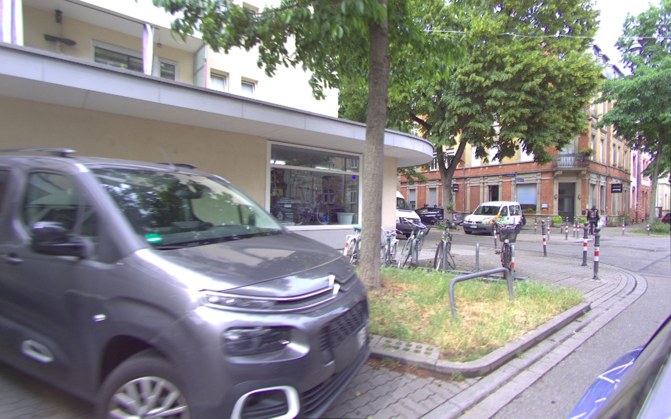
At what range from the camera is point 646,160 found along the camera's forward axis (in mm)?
39479

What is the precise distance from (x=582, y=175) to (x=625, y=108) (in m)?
6.12

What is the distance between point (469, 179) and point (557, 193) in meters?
7.92

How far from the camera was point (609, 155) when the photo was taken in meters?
29.6

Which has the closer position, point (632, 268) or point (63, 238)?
point (63, 238)

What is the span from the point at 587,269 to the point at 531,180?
22.9m

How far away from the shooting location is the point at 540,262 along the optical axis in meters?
8.88

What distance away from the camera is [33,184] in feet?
8.59

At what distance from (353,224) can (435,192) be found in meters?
28.3

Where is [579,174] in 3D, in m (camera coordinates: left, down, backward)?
(-18.82, -2.23, -26.24)

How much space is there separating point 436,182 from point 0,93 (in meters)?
35.1

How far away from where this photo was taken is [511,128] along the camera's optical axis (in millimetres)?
18132

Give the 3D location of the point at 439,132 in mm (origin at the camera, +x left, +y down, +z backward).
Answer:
(-5602, -3625, -17945)

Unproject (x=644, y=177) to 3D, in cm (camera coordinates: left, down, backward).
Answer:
(-3400, -294, -3760)

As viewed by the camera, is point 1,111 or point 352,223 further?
point 352,223

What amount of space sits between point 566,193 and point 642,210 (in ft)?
61.9

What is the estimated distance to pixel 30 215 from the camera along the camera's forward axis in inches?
102

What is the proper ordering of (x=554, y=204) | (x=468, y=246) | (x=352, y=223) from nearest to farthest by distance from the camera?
(x=352, y=223) < (x=468, y=246) < (x=554, y=204)

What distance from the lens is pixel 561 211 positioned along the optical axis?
26778 mm

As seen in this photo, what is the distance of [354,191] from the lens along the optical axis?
37.2 feet

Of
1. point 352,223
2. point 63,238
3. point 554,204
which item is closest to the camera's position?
point 63,238

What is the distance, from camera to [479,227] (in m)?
17.7
